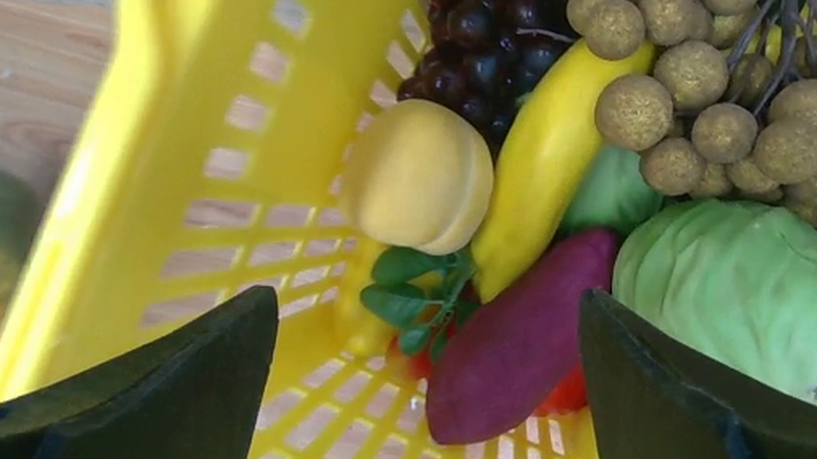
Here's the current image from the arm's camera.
**left/right distance from the fingertips to the yellow banana at (x=551, y=144)
Use cm. Number only. Positive means left.**
-4.5

**How far ahead of your fingertips is the green cabbage at (x=735, y=278), counting only the way the gripper faces? Use cm. Number only.**
4.1

**Test item: indicate whether the green cabbage at (x=735, y=278) is located left or right of the gripper.**
right

**What's the forward offset of the yellow banana at (x=551, y=144) from the fingertips along the tool axis? Use cm. Number only.**
10.2

